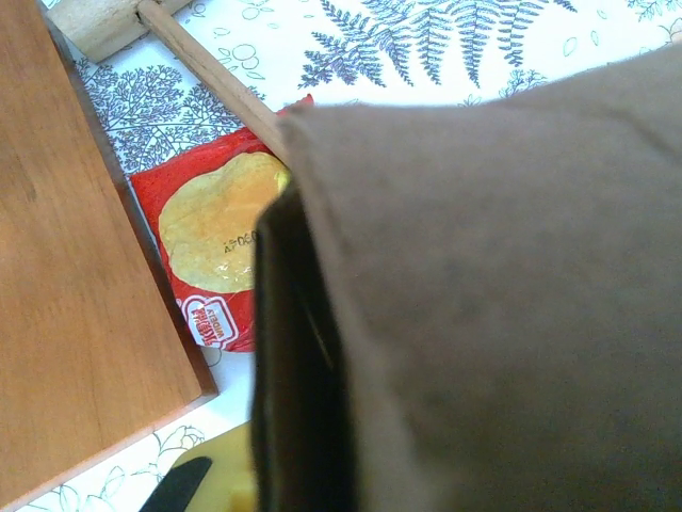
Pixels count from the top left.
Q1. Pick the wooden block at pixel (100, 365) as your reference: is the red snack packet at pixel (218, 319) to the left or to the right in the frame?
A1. right

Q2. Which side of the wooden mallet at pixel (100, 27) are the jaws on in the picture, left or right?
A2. right

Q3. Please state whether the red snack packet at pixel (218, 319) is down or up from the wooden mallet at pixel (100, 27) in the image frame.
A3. down

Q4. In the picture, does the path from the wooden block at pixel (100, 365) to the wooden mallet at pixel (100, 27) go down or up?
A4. up

